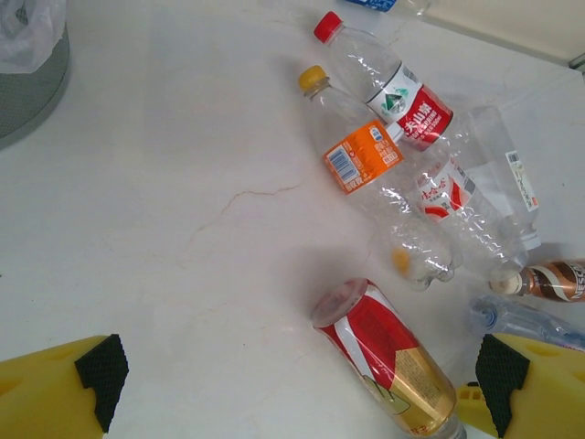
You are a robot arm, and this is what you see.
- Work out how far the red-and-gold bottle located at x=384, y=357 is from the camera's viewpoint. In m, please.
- Roughly 0.298 m from the viewpoint.
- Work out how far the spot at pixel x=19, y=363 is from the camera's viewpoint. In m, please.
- Roughly 0.075 m from the viewpoint.
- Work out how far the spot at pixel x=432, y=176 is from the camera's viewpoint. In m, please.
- Roughly 0.387 m from the viewpoint.
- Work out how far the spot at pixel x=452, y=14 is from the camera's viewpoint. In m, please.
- Roughly 0.572 m from the viewpoint.
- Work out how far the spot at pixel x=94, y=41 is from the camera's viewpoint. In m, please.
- Roughly 0.337 m from the viewpoint.
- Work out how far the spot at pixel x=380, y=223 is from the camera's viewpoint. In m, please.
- Roughly 0.386 m from the viewpoint.
